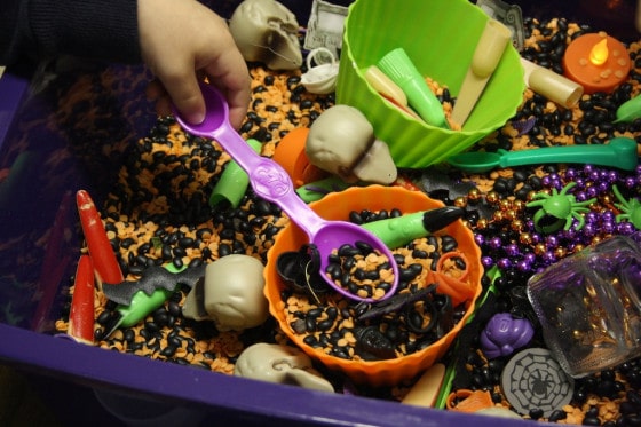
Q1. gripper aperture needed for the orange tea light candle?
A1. about 0.036 m

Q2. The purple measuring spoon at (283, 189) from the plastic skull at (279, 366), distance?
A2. about 0.084 m

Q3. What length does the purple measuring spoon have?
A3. about 0.133 m

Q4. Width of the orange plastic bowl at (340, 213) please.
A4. about 0.100 m

